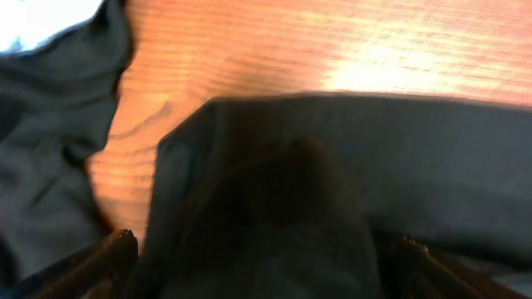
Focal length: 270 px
Query: How far across, left or right, is the black fabric at pixel (58, 81) from the jaws? No need to be exact.
Result: left by 10 centimetres
Query: How far across, left or right, is the black cloth at pixel (433, 153) from the jaws? No need to be exact.
Result: right by 8 centimetres
Query: Looking at the wrist camera feed, what's the up/down separation between the black fabric at pixel (58, 81) and the gripper's pointing line? No need to be exact.
Result: up by 4 centimetres
Query: if the hand moves 3.1 centimetres straight ahead, does it still fall short of the black fabric at pixel (58, 81)
Result: yep
Query: The black cloth at pixel (433, 153) is how far from the camera? No need to be exact.
Result: 13 centimetres
Query: The black cloth at pixel (433, 153): does the gripper go up or down in its camera picture to point straight at it?
Result: up
